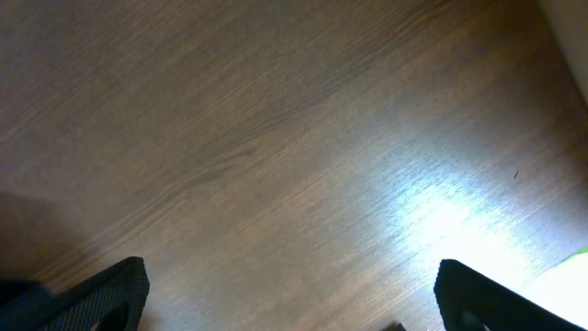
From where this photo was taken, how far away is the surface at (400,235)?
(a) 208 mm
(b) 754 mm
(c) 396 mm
c

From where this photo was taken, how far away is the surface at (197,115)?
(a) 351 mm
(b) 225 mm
a

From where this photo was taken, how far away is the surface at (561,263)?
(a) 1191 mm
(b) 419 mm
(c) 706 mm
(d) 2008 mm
b

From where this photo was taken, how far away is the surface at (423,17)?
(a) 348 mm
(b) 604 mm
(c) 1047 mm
a

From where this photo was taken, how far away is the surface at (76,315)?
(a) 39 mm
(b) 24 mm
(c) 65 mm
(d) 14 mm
c

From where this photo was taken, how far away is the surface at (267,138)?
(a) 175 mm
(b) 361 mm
b

